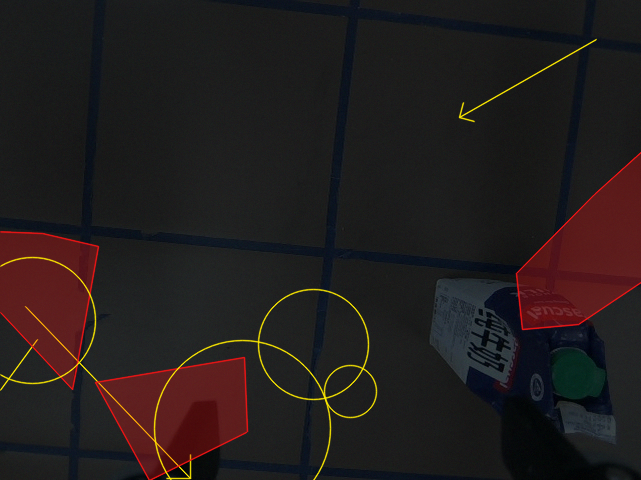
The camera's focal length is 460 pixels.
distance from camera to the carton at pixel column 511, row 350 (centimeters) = 34.5
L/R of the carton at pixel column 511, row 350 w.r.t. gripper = right
